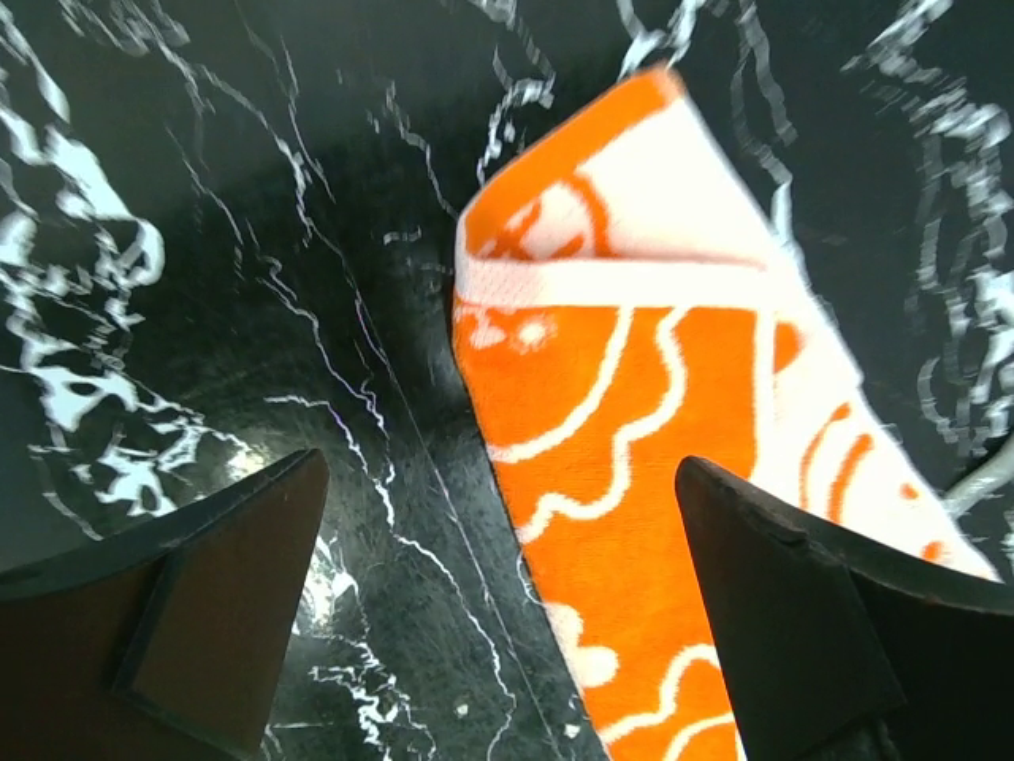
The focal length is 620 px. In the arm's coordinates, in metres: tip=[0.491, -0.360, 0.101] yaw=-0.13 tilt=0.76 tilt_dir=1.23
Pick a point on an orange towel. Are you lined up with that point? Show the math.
Orange towel: pixel (666, 444)
Spot straight below the gripper: (459, 410)
Offset right in the picture ≈ 0.077 m
Offset up in the picture ≈ -0.012 m
Picture right, in the arm's axes = (cos(yaw), sin(yaw)) = (cos(-0.13), sin(-0.13)) = (0.992, -0.130)
Picture up, in the arm's axes = (-sin(yaw), cos(yaw)) = (0.130, 0.992)
Move = offset right * picture right + offset up * picture up = 0.077 * (0.992, -0.130) + (-0.012) * (0.130, 0.992) = (0.075, -0.022) m
Goal = tip + move = (0.491, -0.360) + (0.075, -0.022) = (0.566, -0.382) m
Length of the move = sqrt(0.075^2 + (-0.022)^2) = 0.078 m
Lined up (within 0.02 m)? 0.078 >= 0.02, so no
